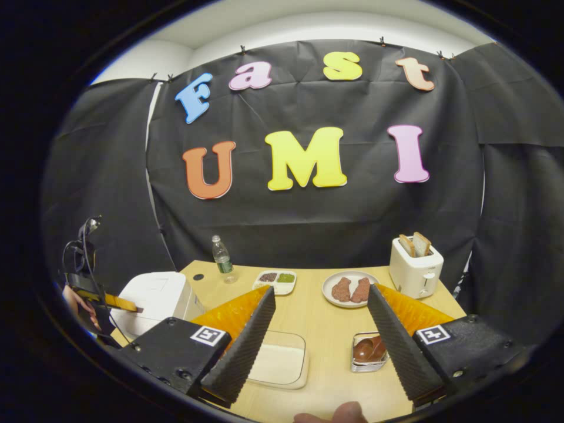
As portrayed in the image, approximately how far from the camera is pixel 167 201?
92.3 centimetres

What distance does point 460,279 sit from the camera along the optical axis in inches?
26.27

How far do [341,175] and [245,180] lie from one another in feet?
1.456

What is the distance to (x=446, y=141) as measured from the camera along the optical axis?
1.974 feet

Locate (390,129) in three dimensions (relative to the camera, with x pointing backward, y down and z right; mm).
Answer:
(-684, -434, 471)

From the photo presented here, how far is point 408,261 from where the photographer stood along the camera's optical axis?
43.3cm

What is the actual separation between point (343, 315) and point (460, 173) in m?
0.913

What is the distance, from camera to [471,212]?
0.606m

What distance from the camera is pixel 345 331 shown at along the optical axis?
39.7cm

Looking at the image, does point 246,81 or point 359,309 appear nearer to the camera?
point 359,309

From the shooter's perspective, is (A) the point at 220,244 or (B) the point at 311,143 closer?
(A) the point at 220,244

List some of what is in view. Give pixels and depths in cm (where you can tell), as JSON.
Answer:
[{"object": "toaster", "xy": [415, 267], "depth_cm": 40.1}, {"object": "clear rice tray", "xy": [277, 364]}, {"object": "grain dish", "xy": [276, 278], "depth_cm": 71.6}, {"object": "plate", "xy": [353, 284], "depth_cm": 59.2}, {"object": "chopstick holder", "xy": [368, 352], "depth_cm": 24.3}, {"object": "rice cooker", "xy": [160, 299]}]

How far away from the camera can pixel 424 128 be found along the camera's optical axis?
630 millimetres

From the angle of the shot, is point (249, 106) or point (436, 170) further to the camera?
point (249, 106)

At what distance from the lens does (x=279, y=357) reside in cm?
33.7

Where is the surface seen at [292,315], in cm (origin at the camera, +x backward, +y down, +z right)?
(-50.3, 36.2, 1.8)

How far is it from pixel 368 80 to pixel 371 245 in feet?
3.137

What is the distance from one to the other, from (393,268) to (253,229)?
25.79 inches
